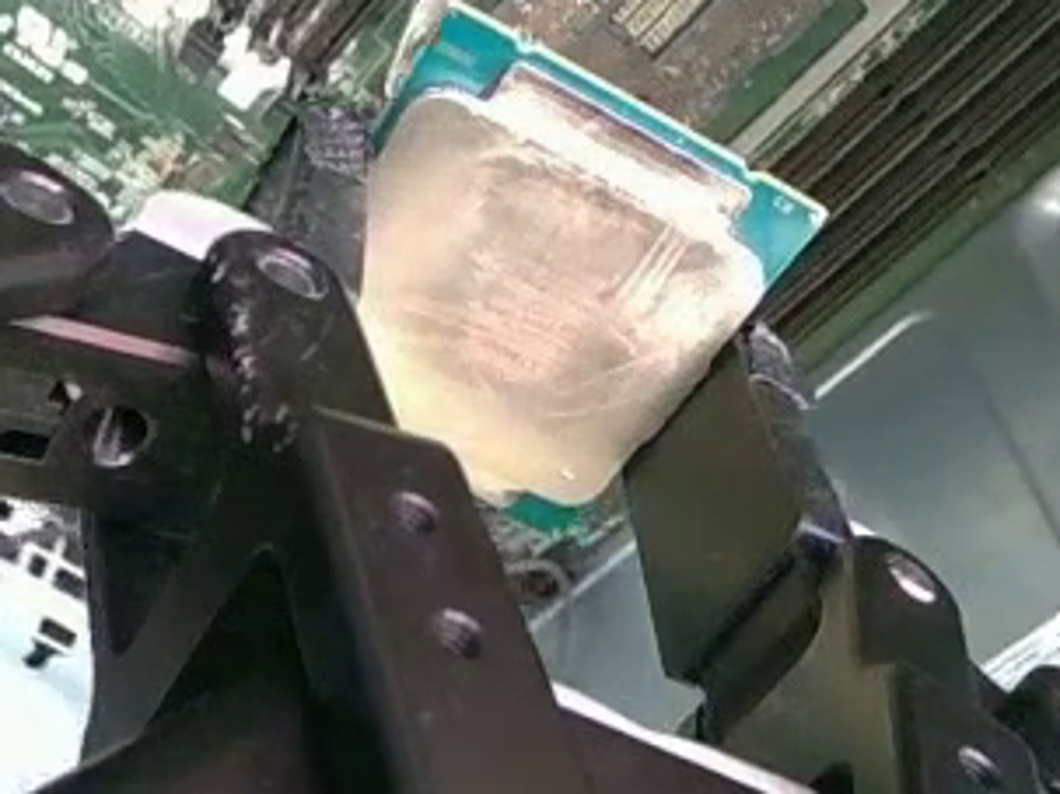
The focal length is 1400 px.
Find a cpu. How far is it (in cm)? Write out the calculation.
Location: (547, 292)
Edge pixels: (367, 179), (694, 376)
Apparent size = √((694 − 367)² + (376 − 179)²) = 382 px
Actual size ≈ 4.1 cm
Distance = focal length × actual size / apparent size = 1400 × 4.1 / 382 = 15.0 cm
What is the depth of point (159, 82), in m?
0.292
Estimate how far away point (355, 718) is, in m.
0.072
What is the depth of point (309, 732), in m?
0.076
